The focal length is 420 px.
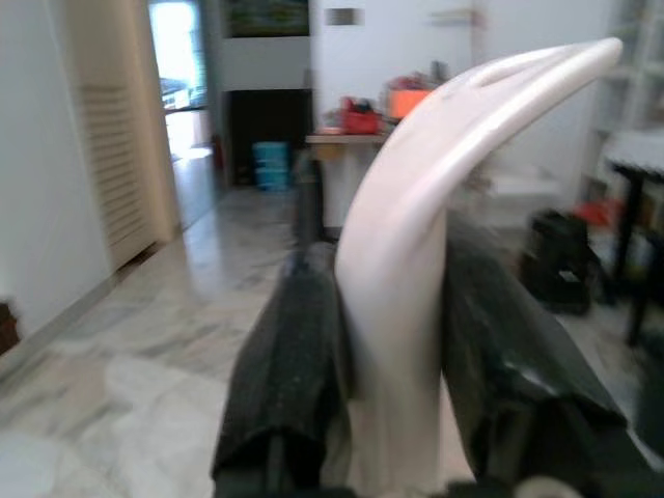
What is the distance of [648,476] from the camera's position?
0.221ft

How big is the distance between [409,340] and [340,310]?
0.51 inches

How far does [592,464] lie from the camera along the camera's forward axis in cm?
6.8

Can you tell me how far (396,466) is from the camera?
0.275 feet

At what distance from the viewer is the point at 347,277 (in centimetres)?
7.2

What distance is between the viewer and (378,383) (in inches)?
2.98

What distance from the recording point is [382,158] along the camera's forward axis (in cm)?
7.7

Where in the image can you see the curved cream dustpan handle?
(437, 156)

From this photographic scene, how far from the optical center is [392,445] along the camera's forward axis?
0.265ft

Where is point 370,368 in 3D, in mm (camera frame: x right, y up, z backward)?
(7, -22, -75)

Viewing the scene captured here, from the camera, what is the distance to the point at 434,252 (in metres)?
0.068

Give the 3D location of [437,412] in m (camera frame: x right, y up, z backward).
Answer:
(0.021, -0.033, -0.082)
